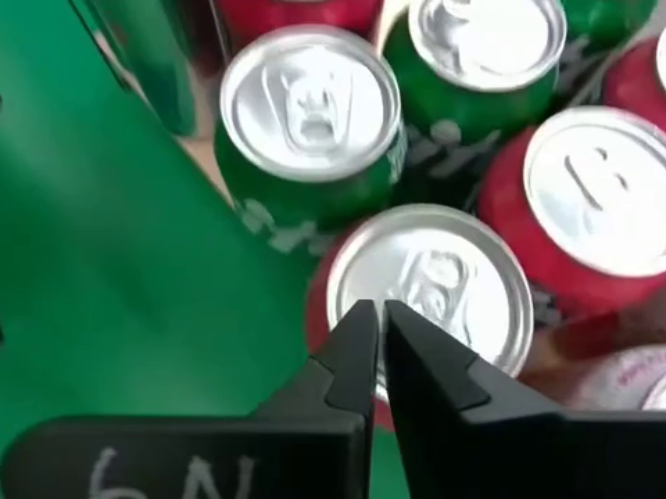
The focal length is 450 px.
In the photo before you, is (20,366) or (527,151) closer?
(527,151)

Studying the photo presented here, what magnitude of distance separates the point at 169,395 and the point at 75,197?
14.7 centimetres

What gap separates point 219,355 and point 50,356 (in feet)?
0.325

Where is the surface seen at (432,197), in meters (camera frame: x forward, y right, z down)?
(0.194, 0.043, -0.023)

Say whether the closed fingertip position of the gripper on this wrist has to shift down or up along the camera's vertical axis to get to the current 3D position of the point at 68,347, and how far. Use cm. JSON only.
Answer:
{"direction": "down", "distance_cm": 4.1}

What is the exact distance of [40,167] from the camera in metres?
0.308

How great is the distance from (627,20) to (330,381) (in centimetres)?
17.9

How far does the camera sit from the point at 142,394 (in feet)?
0.865

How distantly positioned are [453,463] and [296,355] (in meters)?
0.218

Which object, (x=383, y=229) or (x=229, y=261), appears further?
(x=229, y=261)

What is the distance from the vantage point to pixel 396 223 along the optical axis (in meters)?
0.127

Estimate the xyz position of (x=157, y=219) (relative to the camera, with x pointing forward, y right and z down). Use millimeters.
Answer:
(299, -115, -20)

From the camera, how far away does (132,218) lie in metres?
0.299

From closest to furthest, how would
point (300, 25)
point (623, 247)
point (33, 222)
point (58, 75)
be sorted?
point (623, 247), point (300, 25), point (33, 222), point (58, 75)

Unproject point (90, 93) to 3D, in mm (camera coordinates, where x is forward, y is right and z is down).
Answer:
(328, -175, -113)

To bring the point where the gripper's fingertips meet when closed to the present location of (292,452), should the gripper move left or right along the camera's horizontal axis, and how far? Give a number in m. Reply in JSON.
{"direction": "left", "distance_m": 0.016}

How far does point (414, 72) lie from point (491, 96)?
26 mm

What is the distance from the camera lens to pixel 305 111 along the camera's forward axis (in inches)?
5.22

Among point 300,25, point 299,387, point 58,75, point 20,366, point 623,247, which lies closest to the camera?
point 299,387

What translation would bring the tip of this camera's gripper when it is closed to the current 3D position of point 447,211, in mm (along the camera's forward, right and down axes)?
(18, 19, -29)

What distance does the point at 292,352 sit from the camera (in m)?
0.274

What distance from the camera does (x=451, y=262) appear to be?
0.123 meters

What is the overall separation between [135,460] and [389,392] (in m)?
0.070

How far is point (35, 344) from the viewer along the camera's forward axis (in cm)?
27.1

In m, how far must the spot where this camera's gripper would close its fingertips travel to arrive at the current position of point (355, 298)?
0.014

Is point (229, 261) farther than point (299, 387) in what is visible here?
Yes

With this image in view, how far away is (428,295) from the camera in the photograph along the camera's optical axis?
0.119 metres
